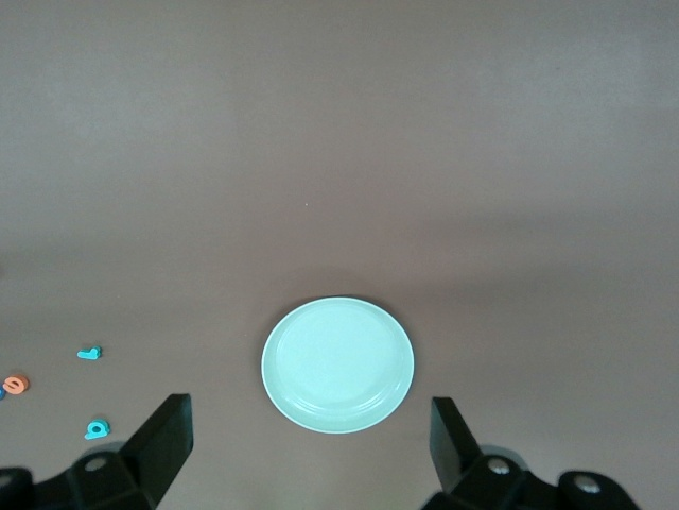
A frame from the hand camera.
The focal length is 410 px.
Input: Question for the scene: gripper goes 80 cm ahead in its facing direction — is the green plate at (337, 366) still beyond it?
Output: No
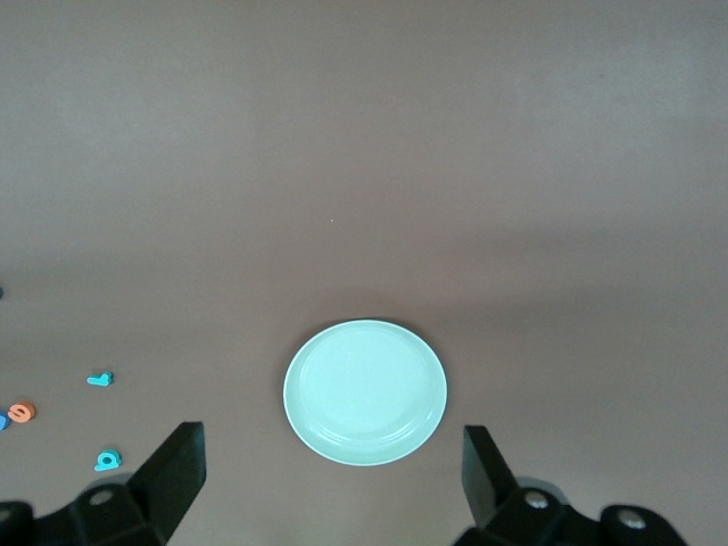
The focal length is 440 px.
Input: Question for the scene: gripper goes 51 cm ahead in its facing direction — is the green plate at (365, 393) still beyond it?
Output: No
